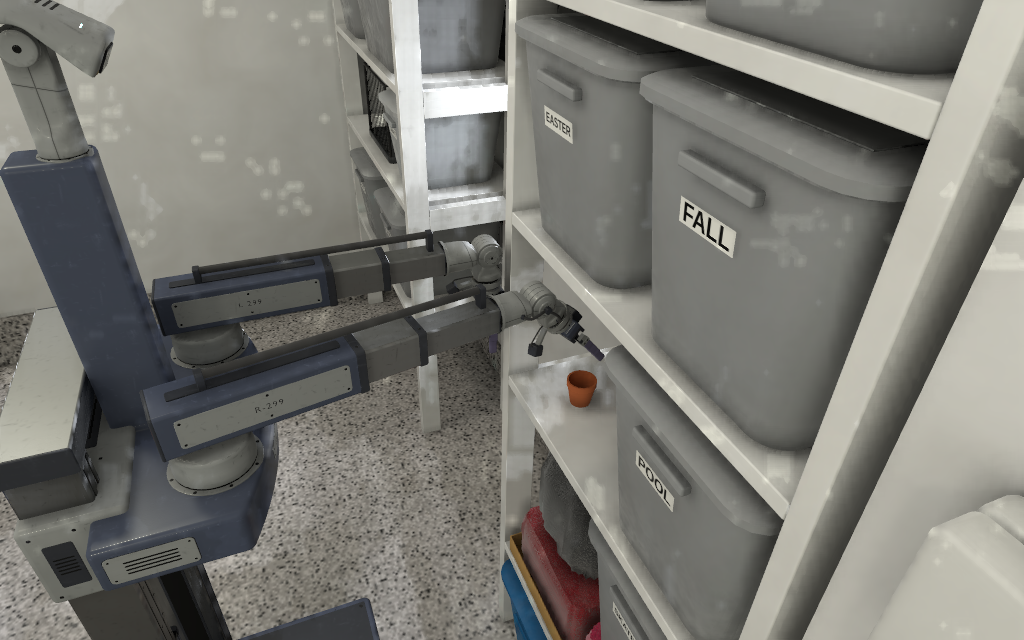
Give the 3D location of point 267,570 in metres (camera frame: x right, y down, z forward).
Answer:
(-0.905, 0.927, 2.434)

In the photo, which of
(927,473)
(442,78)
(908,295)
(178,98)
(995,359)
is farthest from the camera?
(178,98)

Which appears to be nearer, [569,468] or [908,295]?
[908,295]

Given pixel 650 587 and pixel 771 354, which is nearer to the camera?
pixel 771 354

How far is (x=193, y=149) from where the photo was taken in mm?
3198

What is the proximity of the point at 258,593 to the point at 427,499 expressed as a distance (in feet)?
2.329

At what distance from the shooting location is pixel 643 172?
1005mm

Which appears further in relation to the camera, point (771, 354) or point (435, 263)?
point (435, 263)

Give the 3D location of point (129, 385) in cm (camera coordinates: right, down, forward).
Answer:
(-63.8, 10.9, 109.7)

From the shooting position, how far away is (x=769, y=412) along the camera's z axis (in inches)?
31.52

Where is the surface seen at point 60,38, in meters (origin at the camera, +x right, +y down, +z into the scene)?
(-0.554, -0.345, 0.807)

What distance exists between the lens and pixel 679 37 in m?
0.782

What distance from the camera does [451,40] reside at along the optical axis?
2.292m

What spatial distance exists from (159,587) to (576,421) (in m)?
1.084

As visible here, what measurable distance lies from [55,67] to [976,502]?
1.142 metres

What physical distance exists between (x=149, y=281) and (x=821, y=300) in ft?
11.685

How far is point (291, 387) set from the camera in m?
1.043

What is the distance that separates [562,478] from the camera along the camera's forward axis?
1640 millimetres

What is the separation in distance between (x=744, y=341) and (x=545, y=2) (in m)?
0.765

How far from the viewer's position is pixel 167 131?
10.216ft

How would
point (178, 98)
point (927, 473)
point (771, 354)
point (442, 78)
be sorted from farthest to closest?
point (178, 98) > point (442, 78) > point (771, 354) > point (927, 473)

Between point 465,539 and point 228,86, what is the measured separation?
2.343 metres

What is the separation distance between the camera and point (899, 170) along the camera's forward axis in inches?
22.61
